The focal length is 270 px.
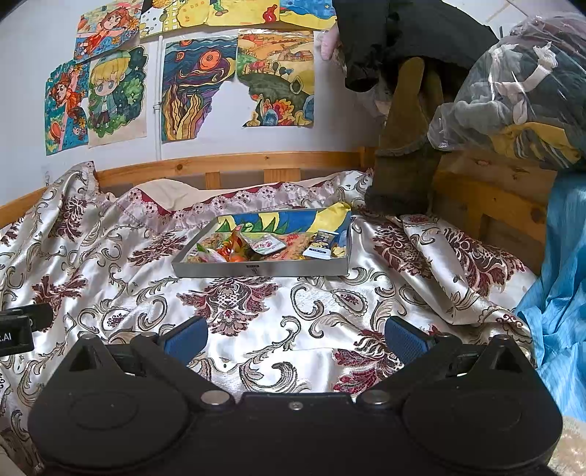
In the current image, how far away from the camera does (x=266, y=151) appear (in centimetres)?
88.4

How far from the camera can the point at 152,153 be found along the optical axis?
817 millimetres

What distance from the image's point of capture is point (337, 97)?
0.836 meters

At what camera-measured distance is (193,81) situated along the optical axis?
744 millimetres

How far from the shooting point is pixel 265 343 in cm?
35.1

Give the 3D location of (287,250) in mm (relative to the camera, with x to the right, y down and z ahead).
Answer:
(-17, -3, 503)

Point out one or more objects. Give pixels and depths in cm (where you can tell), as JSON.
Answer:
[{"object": "blue cloth", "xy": [564, 293]}, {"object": "blue-and-white packet", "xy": [322, 245], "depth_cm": 48.2}]

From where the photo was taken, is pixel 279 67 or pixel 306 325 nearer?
pixel 306 325

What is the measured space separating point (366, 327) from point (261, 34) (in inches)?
36.98

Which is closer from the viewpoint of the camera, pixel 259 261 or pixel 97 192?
pixel 259 261

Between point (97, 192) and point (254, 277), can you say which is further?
point (97, 192)

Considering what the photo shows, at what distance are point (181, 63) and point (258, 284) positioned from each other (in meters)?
0.812

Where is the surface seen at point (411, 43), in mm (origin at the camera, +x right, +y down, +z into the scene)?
(234, -430, 402)

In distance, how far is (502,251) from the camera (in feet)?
1.073

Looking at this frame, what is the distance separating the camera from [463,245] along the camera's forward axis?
1.262 ft

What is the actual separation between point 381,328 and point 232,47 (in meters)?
0.935

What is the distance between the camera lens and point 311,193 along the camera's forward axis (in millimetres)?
782

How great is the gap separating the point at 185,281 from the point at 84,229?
1.293 feet
